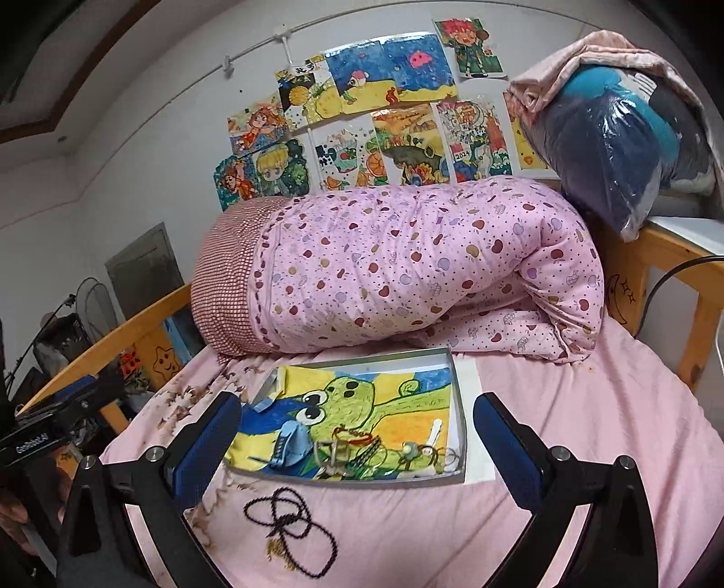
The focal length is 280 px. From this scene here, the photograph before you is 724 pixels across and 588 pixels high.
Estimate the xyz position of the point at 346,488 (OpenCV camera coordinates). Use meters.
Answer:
(-0.014, 0.219, 0.303)

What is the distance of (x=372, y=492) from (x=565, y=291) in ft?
1.315

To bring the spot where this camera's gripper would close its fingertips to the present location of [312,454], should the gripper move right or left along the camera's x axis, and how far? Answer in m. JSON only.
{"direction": "left", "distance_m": 0.067}

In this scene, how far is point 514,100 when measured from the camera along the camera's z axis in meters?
0.415

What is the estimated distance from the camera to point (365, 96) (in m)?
0.891

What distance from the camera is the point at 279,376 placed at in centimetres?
52.8

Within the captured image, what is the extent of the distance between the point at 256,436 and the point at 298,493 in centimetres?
15.2

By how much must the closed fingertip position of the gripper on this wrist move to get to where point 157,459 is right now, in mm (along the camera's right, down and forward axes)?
(-60, 6, -71)

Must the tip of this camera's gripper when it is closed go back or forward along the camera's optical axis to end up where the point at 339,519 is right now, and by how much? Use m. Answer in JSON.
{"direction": "forward", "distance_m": 0.136}

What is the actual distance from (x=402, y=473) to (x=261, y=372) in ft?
1.475

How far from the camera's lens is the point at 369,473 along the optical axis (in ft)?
1.050

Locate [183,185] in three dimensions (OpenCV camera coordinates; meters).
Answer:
(-0.949, -0.706, 1.183)

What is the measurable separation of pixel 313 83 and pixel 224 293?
39.29 inches

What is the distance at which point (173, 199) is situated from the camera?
122.6 centimetres

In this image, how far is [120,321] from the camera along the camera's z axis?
1727 mm

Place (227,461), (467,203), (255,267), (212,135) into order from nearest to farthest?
1. (227,461)
2. (467,203)
3. (255,267)
4. (212,135)

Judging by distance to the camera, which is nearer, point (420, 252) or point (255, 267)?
point (420, 252)

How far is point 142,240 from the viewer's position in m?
1.373

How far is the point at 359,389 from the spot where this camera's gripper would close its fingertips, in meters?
0.364

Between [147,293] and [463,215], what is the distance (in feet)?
6.527

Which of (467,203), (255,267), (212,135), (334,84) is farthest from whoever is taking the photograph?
(212,135)

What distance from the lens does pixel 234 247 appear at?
25.06 inches

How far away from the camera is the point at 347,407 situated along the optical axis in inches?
17.60

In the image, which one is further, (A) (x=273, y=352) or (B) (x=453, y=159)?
(B) (x=453, y=159)

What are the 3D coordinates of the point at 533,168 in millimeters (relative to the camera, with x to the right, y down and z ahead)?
(761, -633, 900)

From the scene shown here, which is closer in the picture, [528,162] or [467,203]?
[467,203]

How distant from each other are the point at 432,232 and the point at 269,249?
36.1 cm
